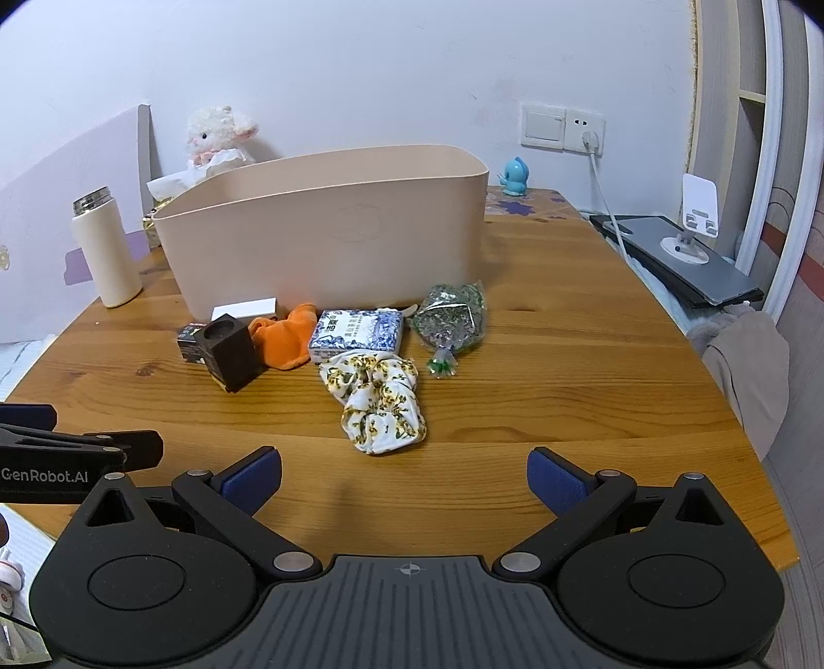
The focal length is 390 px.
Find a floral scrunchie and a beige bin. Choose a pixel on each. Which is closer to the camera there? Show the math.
Floral scrunchie: pixel (379, 402), depth ≈ 23.5 cm
Beige bin: pixel (330, 231), depth ≈ 27.7 cm
Compare the depths: 23.5 < 27.7
Closer to the camera: floral scrunchie
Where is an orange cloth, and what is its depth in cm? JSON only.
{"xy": [286, 337], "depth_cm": 28.3}
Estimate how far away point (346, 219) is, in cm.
27.1
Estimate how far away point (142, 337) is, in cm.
34.1
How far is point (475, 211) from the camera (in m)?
0.29
